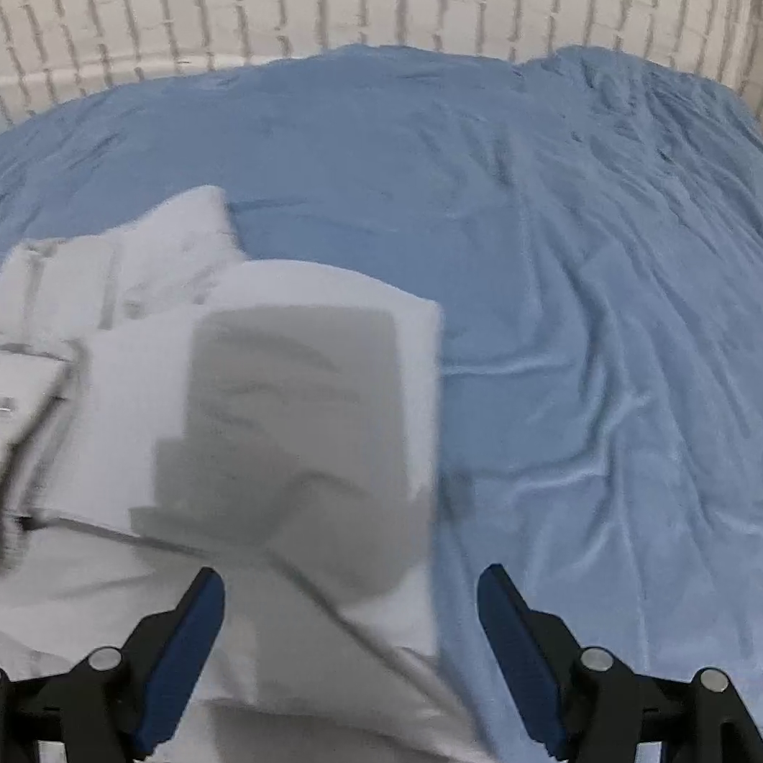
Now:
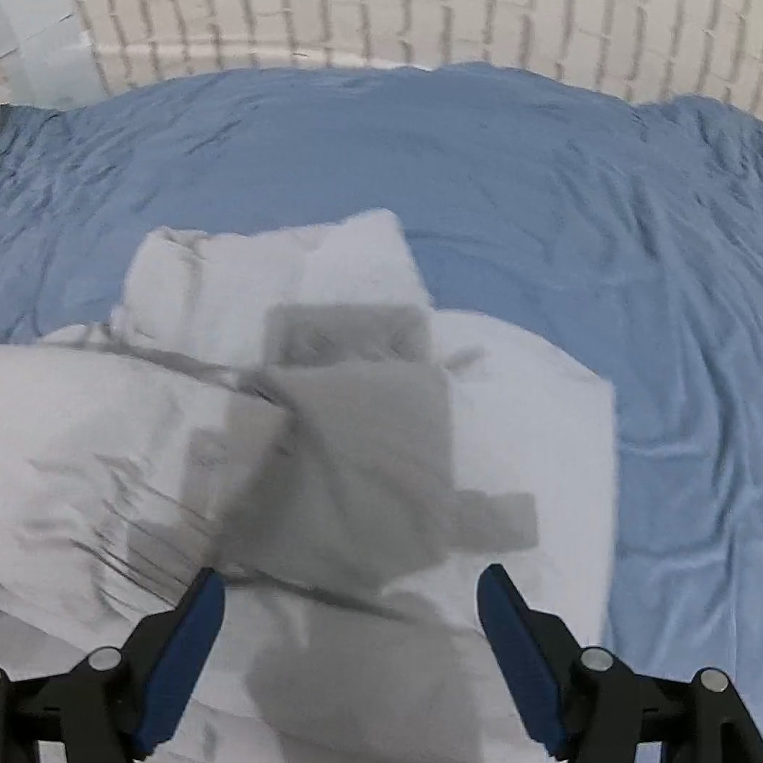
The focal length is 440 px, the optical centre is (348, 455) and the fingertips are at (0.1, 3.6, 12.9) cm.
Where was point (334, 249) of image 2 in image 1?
[151, 226]
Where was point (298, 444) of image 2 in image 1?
[70, 390]
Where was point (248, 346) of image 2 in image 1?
[75, 326]
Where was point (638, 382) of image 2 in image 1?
[481, 303]
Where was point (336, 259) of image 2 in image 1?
[152, 235]
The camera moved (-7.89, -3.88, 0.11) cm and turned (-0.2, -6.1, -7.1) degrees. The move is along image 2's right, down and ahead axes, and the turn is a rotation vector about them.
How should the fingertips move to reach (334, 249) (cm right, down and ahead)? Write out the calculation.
Match in image 1: (151, 226)
Lens distortion: too large to triangulate
Depth ≈ 26.5 cm
Right of the camera ≈ -1.0 cm
Down from the camera ≈ -13.5 cm
Offset = (right, down, depth) - fingertips = (-1.0, -13.5, 26.5) - (0.1, 3.6, 12.9) = (-1.1, -17.1, 13.6) cm
Would the fingertips close on that exact spot? no
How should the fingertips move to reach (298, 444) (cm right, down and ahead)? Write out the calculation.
Match in image 1: (70, 390)
Lens distortion: too large to triangulate
Depth ≈ 17.6 cm
Right of the camera = (x - centre x) · depth / focal length = (298 - 348) · 17.6 / 440 = -2.0 cm
Down from the camera = (y - centre y) · depth / focal length = (444 - 455) · 17.6 / 440 = -0.4 cm
Offset = (right, down, depth) - fingertips = (-2.0, -0.4, 17.6) - (0.1, 3.6, 12.9) = (-2.1, -4.0, 4.7) cm
Would the fingertips close on that exact spot? no
